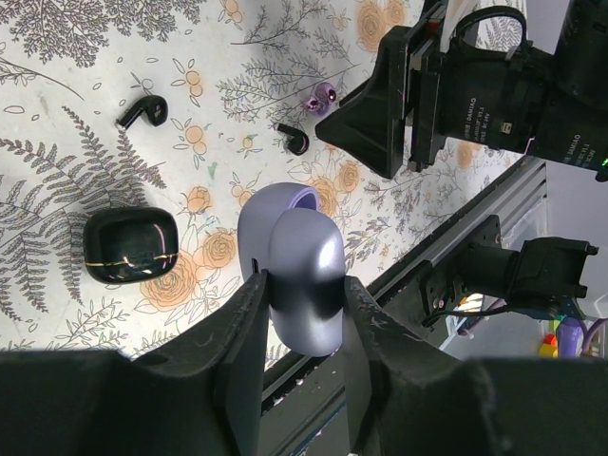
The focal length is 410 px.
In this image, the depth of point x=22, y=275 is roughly 220 millimeters.
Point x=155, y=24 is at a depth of 252 millimeters.
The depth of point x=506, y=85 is 233 millimeters.
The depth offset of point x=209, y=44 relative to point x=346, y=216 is -108 millimeters.
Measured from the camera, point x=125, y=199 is 252 millimeters away.
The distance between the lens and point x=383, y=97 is 267 millimeters.
